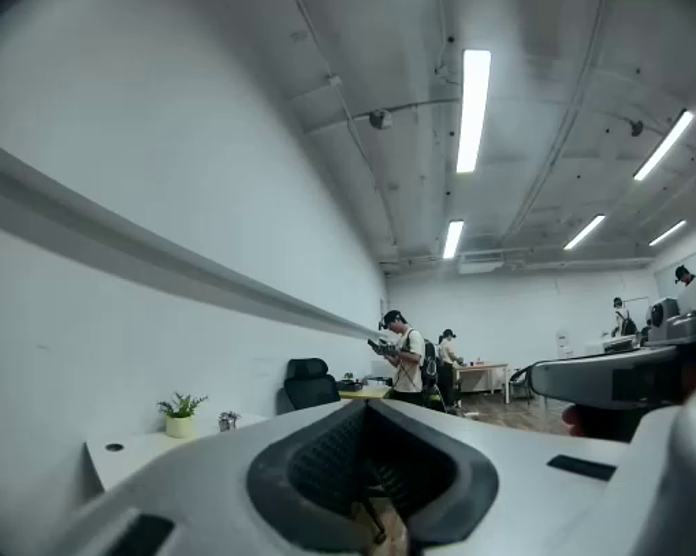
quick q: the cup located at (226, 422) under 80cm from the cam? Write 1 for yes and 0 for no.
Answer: 1
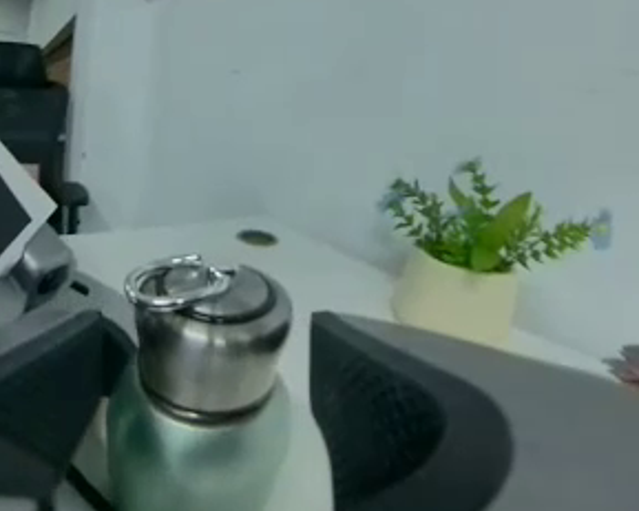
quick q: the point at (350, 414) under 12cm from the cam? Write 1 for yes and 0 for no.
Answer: 1
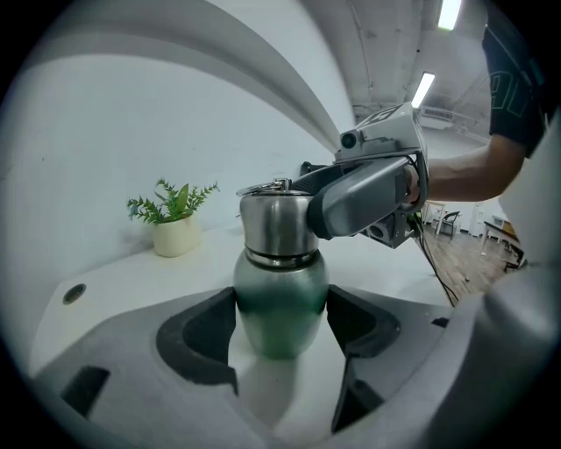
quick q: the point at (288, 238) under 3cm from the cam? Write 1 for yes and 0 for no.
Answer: 0
